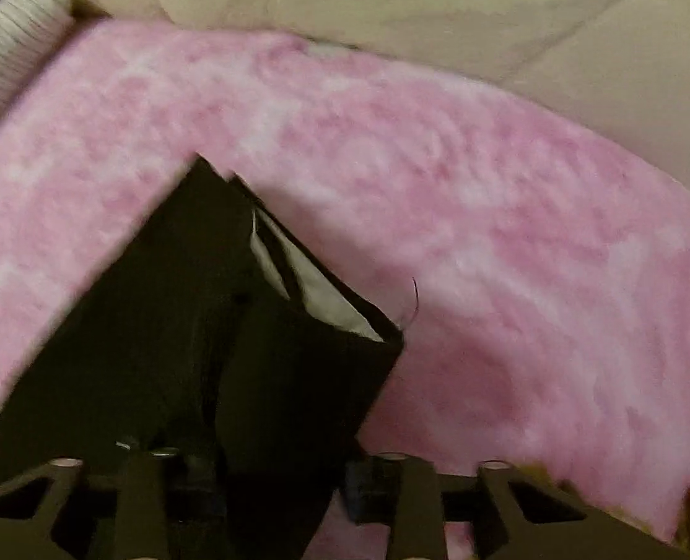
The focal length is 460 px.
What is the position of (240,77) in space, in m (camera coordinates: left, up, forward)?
(0.082, 0.174, 0.359)

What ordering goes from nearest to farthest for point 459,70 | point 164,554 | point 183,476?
1. point 164,554
2. point 183,476
3. point 459,70

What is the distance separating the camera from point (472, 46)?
0.246 metres

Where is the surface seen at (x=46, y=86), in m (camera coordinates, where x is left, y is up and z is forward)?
(0.430, 0.308, 0.545)

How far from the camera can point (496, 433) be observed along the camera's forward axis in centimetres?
18.4

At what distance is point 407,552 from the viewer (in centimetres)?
6.0

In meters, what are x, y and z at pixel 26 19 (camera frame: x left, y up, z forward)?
(0.464, 0.427, 0.504)

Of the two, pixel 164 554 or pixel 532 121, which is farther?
pixel 532 121

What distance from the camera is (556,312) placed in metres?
0.199

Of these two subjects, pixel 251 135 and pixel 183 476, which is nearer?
pixel 183 476

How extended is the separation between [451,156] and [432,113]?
0.038 meters

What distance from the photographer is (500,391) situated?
0.629 feet

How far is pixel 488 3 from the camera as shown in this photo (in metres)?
0.212

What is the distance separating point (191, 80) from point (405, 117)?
0.739ft

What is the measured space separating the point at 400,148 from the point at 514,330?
0.418 ft

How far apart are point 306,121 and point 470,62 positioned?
4.64 inches

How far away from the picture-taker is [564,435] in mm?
175

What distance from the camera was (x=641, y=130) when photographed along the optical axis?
202 mm

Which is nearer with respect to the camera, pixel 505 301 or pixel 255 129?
pixel 505 301

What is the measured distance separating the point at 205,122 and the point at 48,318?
0.209 m

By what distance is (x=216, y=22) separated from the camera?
406mm

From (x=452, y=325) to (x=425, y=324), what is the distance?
0.013 meters

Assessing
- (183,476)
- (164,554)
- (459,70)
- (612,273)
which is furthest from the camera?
(459,70)
